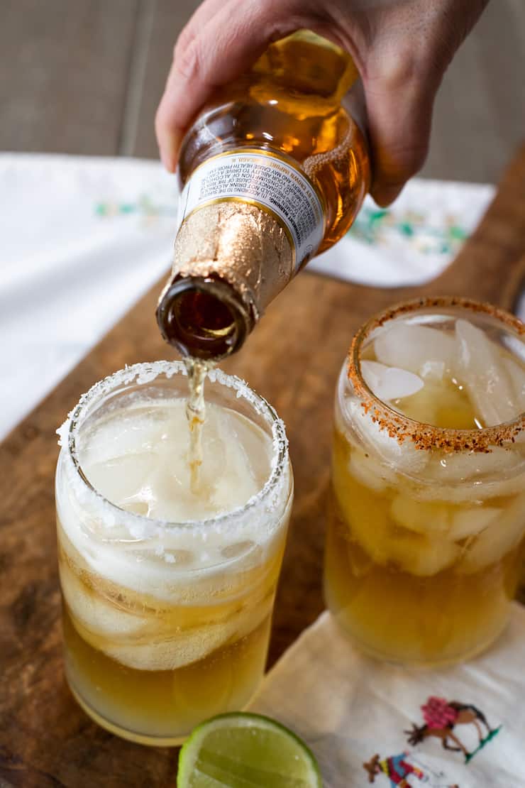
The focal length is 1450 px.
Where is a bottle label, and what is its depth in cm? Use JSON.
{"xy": [262, 193], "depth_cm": 42.3}
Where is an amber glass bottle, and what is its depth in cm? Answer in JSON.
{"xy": [261, 192], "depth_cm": 42.3}
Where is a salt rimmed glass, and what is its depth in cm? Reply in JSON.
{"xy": [166, 576], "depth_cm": 41.7}
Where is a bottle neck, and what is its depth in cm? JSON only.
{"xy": [223, 277], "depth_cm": 40.1}
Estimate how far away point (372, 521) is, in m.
0.47
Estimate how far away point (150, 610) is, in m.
0.43
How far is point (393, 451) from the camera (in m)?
0.45
